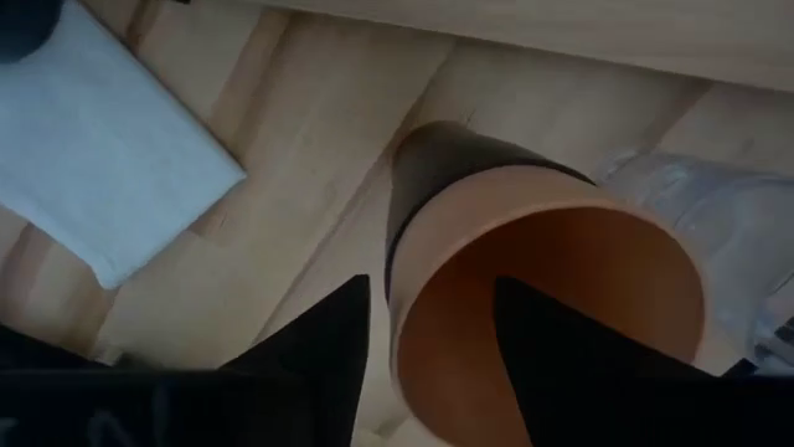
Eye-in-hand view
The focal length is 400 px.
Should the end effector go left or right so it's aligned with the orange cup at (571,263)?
right
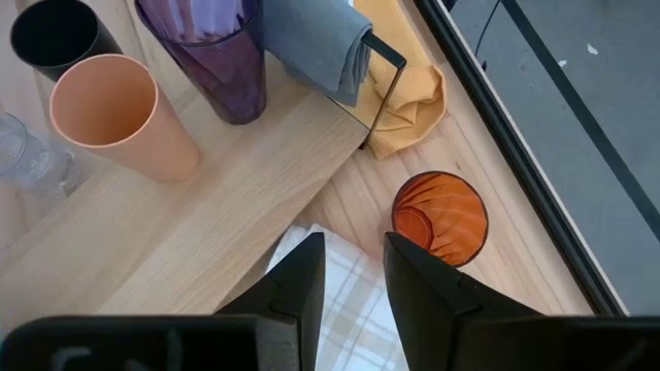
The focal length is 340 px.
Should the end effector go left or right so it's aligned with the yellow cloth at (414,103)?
right
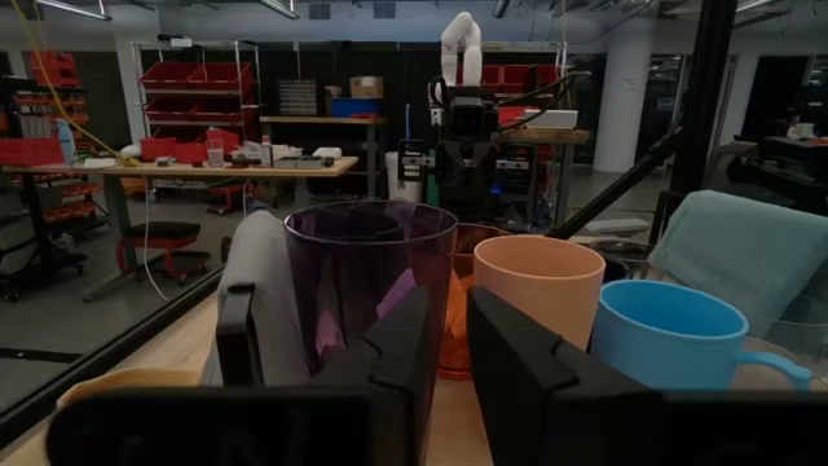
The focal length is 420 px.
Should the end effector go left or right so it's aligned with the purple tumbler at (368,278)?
left
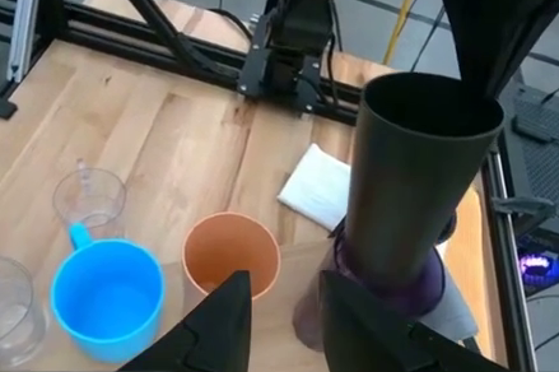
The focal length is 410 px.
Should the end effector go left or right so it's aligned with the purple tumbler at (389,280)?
right
